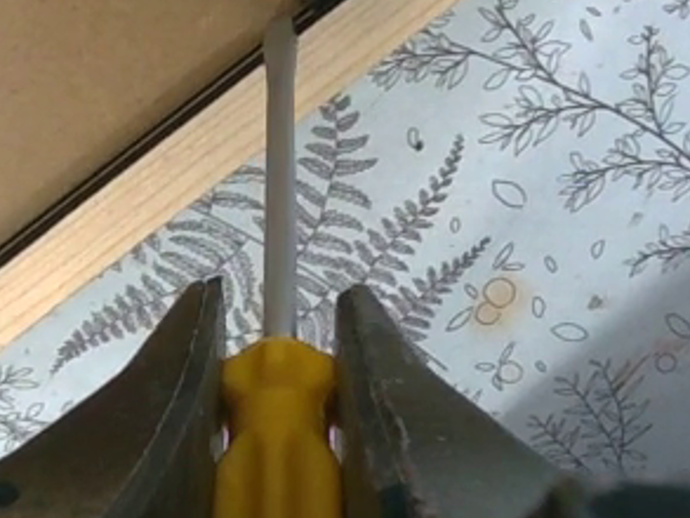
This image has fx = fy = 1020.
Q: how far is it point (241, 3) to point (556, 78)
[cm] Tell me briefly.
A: 8.0 centimeters
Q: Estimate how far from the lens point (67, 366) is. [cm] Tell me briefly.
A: 24.4 centimeters or so.
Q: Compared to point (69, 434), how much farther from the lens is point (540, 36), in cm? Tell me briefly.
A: by 14.8 centimeters
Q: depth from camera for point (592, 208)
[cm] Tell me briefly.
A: Depth: 25.9 centimeters.
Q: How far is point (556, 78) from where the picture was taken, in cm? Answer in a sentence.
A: I'd estimate 24.2 centimeters.
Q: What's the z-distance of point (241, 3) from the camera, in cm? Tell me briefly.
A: 20.6 centimeters, roughly.
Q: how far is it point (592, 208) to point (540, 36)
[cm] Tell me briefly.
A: Estimated: 4.8 centimeters.
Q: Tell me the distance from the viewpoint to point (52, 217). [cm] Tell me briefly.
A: 21.4 centimeters from the camera.
